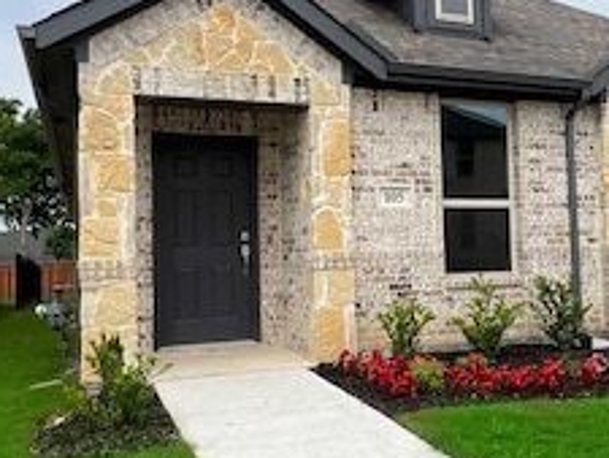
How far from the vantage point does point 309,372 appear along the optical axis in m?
8.29

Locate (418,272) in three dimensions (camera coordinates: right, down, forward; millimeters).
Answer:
(1425, 530, 9576)

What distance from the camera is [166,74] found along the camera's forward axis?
8.60 metres

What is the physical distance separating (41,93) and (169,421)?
571 centimetres

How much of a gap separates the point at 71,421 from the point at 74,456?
0.96 metres

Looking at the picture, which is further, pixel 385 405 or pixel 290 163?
pixel 290 163

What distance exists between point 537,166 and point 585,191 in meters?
0.79

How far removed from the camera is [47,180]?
3882 cm

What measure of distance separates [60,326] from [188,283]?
2.25 metres

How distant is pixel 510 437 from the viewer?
579 cm

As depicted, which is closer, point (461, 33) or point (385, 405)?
point (385, 405)

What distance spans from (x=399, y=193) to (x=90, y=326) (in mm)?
3700

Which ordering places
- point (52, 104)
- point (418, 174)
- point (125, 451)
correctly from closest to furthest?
point (125, 451)
point (418, 174)
point (52, 104)

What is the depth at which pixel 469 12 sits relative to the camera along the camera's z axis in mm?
10978

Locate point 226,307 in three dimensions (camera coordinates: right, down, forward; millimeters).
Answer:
(-905, 972, 10331)

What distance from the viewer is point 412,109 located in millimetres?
9663

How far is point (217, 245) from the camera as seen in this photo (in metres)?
10.3

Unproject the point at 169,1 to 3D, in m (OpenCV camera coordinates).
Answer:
(-1.37, -2.42, 8.63)

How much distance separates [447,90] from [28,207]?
35058 millimetres

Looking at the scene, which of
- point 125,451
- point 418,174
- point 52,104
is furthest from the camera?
point 52,104

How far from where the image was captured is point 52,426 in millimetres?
6989

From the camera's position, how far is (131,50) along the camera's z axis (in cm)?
853

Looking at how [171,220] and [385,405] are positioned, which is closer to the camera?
[385,405]
